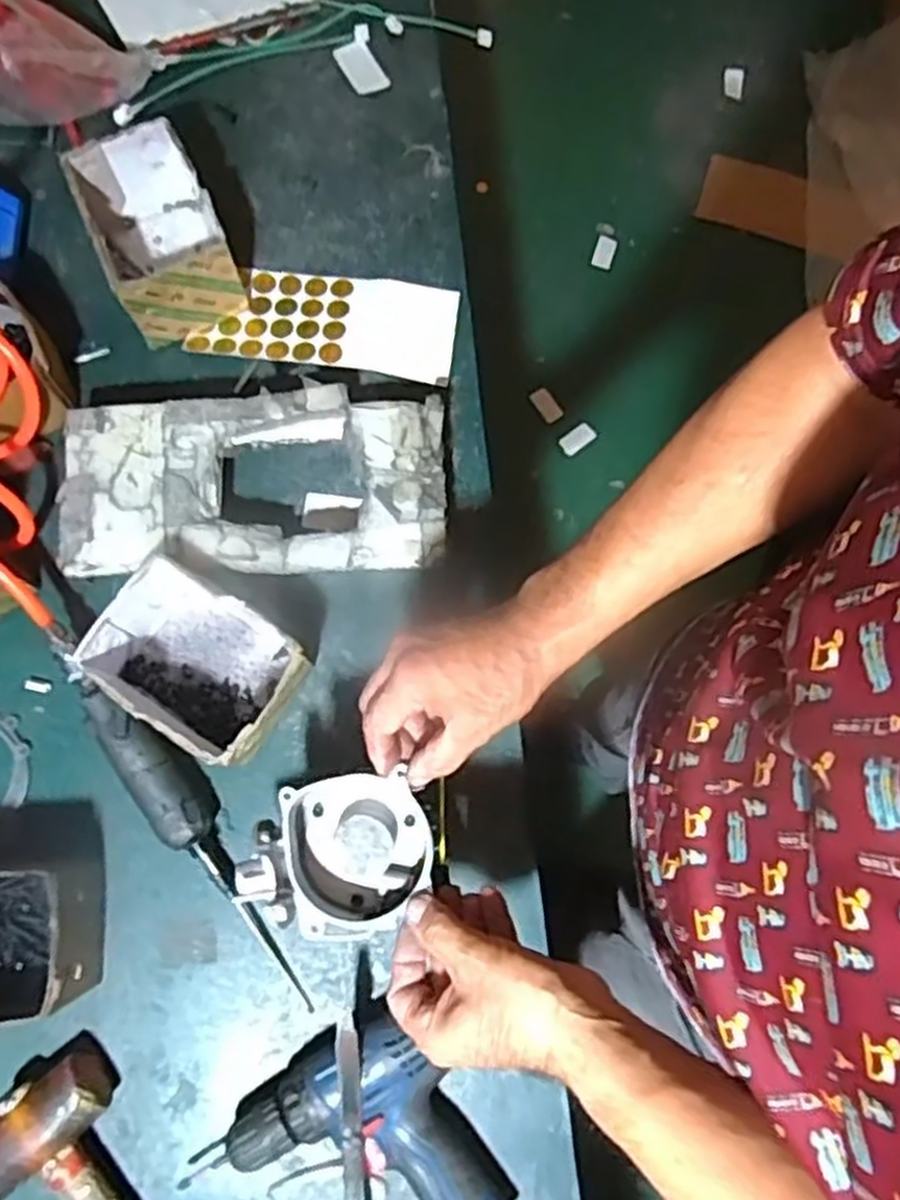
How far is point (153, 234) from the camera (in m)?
0.688
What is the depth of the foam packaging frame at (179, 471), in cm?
70.8
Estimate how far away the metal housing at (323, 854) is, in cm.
55.1
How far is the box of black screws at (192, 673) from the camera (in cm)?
66.6
